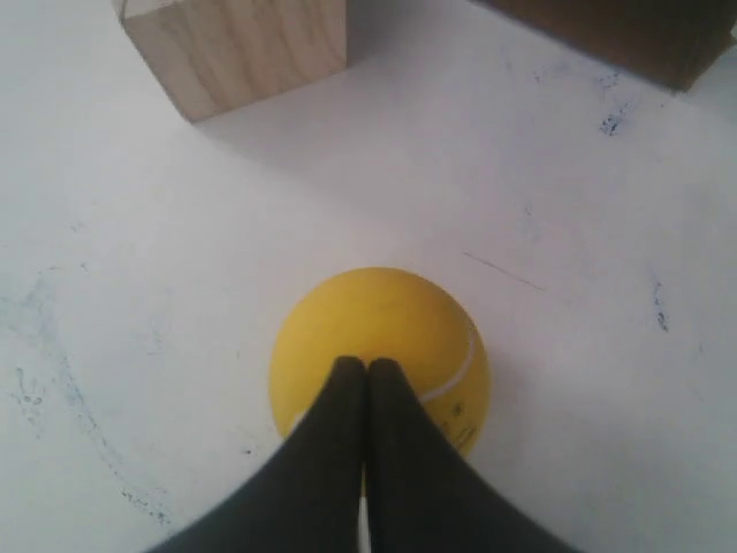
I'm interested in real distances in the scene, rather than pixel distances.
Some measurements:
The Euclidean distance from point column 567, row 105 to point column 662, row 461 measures 0.124 metres.
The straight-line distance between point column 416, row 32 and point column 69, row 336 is 0.158 metres.
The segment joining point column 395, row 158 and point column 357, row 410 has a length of 0.122 metres.
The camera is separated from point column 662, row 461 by 0.182 metres.
